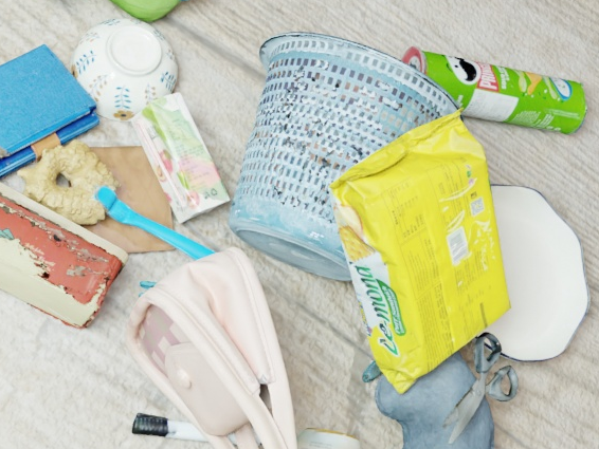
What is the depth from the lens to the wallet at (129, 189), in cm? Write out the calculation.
Edges: (129, 145), (129, 254)
Actual span across the line of sight ≈ 11.0 cm
Span in pixels = 254 - 145 = 109 px
Focal length ≈ 970 px
Distance = focal length × actual span / span in pixels = 970 × 11.0 / 109 = 97.9 cm
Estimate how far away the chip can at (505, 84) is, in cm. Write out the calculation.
Edges: (402, 60), (585, 99)
Actual span across the line of sight ≈ 22.9 cm
Span in pixels = √((585 - 402)² + (99 - 60)²) = 187 px
Distance = focal length × actual span / span in pixels = 970 × 22.9 / 187 = 118.8 cm
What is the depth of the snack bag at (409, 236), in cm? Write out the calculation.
Edges: (396, 138), (456, 351)
Actual span across the line of sight ≈ 21.2 cm
Span in pixels = √((456 - 396)² + (351 - 138)²) = 221 px
Distance = focal length × actual span / span in pixels = 970 × 21.2 / 221 = 93.0 cm
